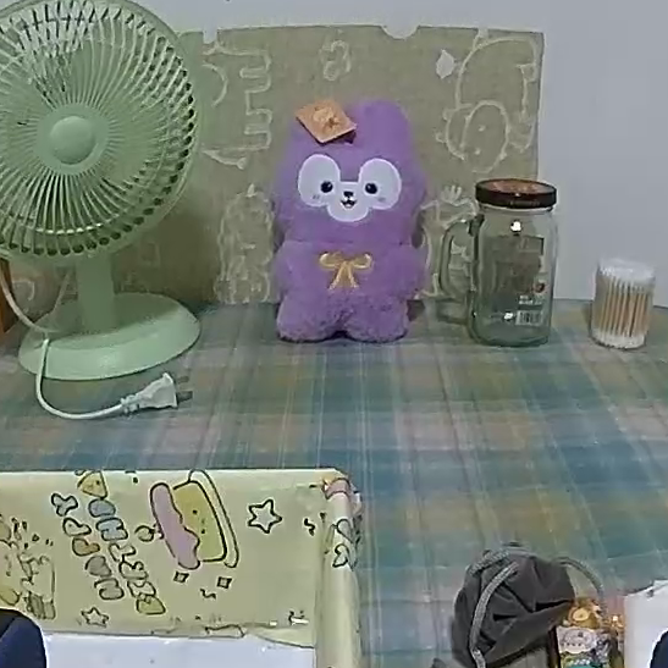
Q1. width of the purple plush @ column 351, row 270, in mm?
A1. It measures about 128 mm.

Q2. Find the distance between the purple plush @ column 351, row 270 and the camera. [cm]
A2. Looks like 64.9 cm.

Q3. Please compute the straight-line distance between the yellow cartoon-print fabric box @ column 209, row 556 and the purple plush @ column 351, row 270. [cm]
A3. About 38.6 cm, straight-line.

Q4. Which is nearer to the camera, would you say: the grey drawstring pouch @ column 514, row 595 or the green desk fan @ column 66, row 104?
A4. Closer: the grey drawstring pouch

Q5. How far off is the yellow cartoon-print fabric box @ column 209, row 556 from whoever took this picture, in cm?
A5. About 31.4 cm.

